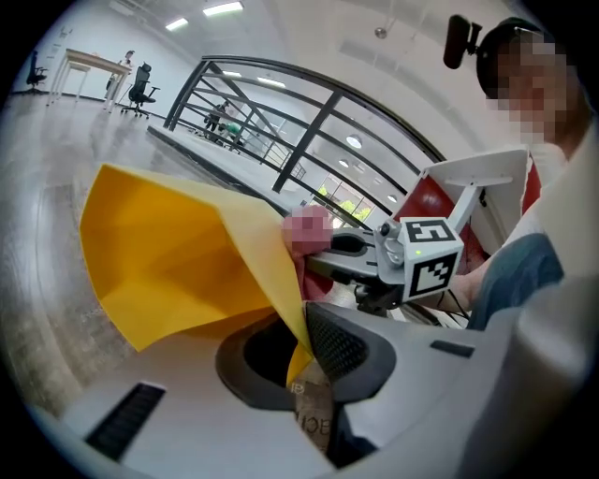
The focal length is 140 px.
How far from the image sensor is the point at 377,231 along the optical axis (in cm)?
18.6

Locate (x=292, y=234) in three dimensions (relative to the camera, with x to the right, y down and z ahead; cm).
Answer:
(-0.8, -0.1, 15.4)

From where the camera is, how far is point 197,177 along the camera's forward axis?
25.52 inches

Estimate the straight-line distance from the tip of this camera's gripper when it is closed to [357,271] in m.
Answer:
0.069

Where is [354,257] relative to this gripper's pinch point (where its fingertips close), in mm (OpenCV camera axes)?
(58, -26, 53)

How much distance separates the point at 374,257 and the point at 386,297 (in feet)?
0.157

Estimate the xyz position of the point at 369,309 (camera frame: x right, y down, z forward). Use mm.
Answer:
(105, 112, 186)

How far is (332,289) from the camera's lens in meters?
0.504

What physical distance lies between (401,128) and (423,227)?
3.353 feet

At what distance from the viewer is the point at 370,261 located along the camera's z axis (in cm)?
15.5

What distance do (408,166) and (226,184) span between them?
1.210 m

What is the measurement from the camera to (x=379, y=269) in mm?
142

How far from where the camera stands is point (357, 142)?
3573mm

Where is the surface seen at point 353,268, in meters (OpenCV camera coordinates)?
(0.060, 0.038, 0.150)

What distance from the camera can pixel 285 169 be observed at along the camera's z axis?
88.5 centimetres

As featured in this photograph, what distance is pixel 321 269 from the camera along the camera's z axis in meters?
0.169

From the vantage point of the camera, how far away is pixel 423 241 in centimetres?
11.7

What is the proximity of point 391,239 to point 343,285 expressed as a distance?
47.9 cm

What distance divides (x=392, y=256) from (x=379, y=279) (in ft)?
0.101

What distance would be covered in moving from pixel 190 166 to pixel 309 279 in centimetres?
101.5
